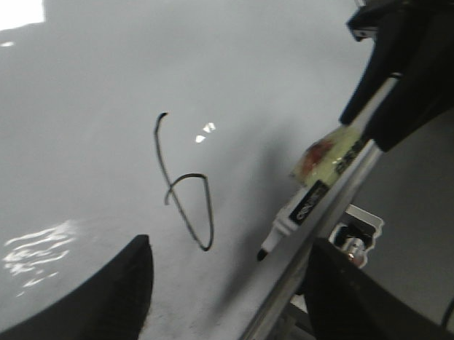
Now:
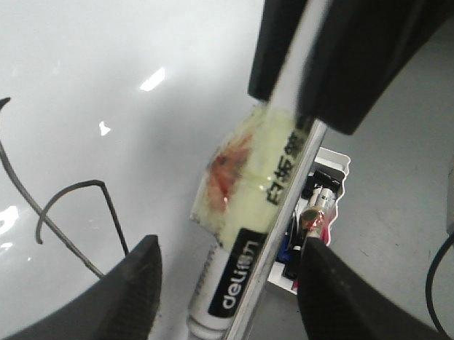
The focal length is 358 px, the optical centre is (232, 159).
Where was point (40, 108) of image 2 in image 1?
[179, 122]
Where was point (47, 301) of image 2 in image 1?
[166, 242]
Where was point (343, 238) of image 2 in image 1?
hidden
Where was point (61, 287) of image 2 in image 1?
[174, 236]
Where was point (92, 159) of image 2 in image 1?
[203, 160]
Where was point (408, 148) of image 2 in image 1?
[446, 229]
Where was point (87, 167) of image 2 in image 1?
[199, 164]
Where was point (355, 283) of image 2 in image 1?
on the gripper
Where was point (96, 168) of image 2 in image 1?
[204, 166]
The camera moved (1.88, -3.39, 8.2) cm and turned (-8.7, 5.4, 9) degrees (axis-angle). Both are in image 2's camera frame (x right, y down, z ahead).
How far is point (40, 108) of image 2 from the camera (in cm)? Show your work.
Match in image 1: (179, 122)
Lens distortion: small
Corrected for the turn = (179, 122) rotated by (8.7, -5.4, -9) degrees = (132, 77)
Parallax in x = 132 − 40 = 92 px
Pixels from centre = 132 − 232 = -100 px
Depth = (focal length × move right − pixels from centre × move ahead) ÷ parallax = (358 × 1.88 − (-100) × 8.2) ÷ 92 = (673.04 − (-820)) ÷ 92 = 1493.04 ÷ 92 = 16.2 cm
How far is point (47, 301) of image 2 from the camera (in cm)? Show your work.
Match in image 1: (166, 242)
Lens distortion: small
Corrected for the turn = (166, 242) rotated by (8.7, -5.4, -9) degrees = (142, 199)
Parallax in y = 199 − 301 = -102 px
Pixels from centre = 199 − 159 = 40 px
Depth = (focal length × move down − pixels from centre × move ahead) ÷ parallax = (358 × (-3.39) − 40 × 8.2) ÷ (-102) = (-1213.62 − 328) ÷ (-102) = -1541.62 ÷ (-102) = 15.1 cm
